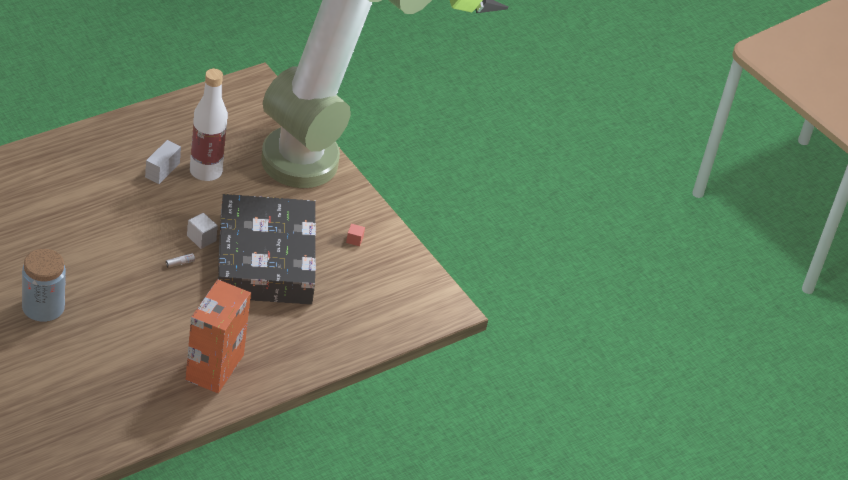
How far is the block at <202, 230> to the cube at <355, 235>? [centimeters] Roughly is fine. Use a full sentence.
Answer: The distance separating the block at <202, 230> and the cube at <355, 235> is roughly 28 cm.
Work out how far the block at <202, 230> is from the camera's viewpoint. [centimeters] Roughly is fine. Use a full sentence.
Answer: Relative to the camera, the block at <202, 230> sits at a depth of 375 cm.
Where along the depth axis is the box at <268, 247>, counting from the camera? [centimeters] Roughly is fine. Use a full sentence.
Answer: Relative to the camera, the box at <268, 247> sits at a depth of 373 cm.
Find the distance between the cube at <355, 235> and the camera. [centimeters] Roughly is fine. Use a full sentence.
Answer: The scene depth at the cube at <355, 235> is 382 cm.
How much is the distance from the bottle at <209, 130> to the box at <268, 247>? [centimeters] Roughly is fine. Use a full sentence.
Answer: The straight-line distance between the bottle at <209, 130> and the box at <268, 247> is 25 cm.
What's the depth to pixel <306, 58>? [centimeters] Roughly is fine. Use a full sentence.
Answer: Seen from the camera, pixel <306, 58> lies at a depth of 380 cm.
If you measured straight from pixel <302, 255> to pixel <279, 164> with a ruler, what would you get? [centimeters] Roughly is fine. Use a full sentence.
Answer: The straight-line distance between pixel <302, 255> and pixel <279, 164> is 25 cm.
